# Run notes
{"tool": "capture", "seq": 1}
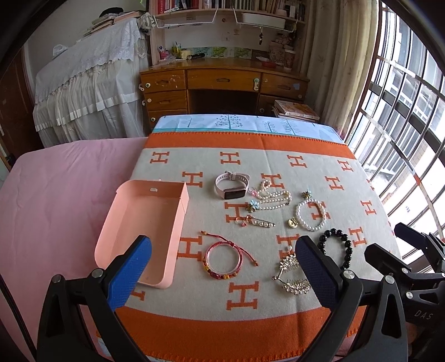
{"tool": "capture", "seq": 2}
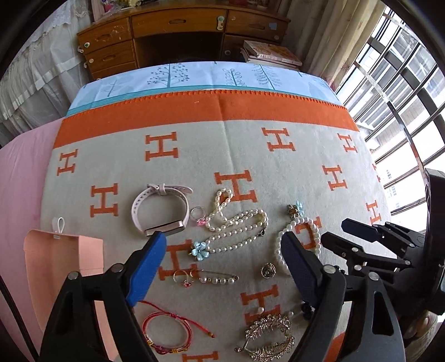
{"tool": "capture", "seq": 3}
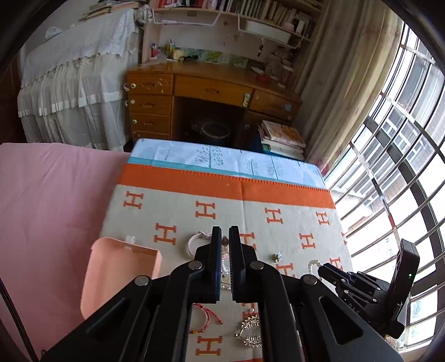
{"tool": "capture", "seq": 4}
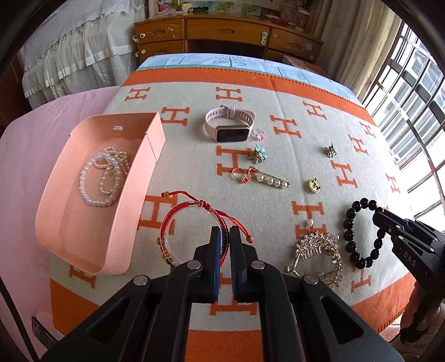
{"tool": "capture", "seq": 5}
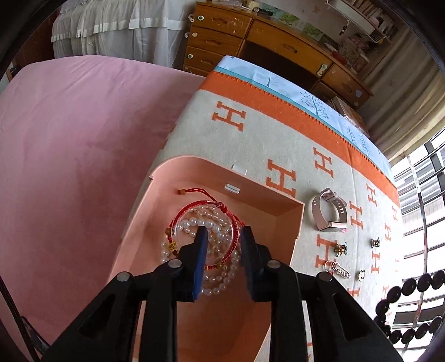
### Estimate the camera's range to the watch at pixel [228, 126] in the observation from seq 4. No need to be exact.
about 20 centimeters

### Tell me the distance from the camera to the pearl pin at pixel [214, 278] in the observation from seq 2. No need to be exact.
about 17 centimeters

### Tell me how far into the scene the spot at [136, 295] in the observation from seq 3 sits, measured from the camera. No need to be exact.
about 6 centimeters

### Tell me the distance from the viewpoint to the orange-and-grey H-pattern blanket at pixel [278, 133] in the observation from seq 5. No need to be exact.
about 24 centimeters

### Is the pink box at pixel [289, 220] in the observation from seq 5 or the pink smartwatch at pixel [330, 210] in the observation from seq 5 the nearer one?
the pink box

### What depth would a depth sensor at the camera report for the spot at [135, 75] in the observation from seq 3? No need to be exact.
about 81 centimeters

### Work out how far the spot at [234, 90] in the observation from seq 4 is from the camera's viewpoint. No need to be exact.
about 28 centimeters

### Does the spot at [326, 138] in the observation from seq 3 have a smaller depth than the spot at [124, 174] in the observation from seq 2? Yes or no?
no

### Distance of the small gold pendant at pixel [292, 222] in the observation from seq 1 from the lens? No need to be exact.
about 29 centimeters

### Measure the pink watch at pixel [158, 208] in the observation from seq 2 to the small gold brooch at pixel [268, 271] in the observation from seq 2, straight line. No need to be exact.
about 15 centimeters

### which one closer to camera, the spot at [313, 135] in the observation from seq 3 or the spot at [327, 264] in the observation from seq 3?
the spot at [327, 264] in the observation from seq 3

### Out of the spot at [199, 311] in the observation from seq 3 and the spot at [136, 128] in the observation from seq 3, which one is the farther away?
the spot at [136, 128] in the observation from seq 3

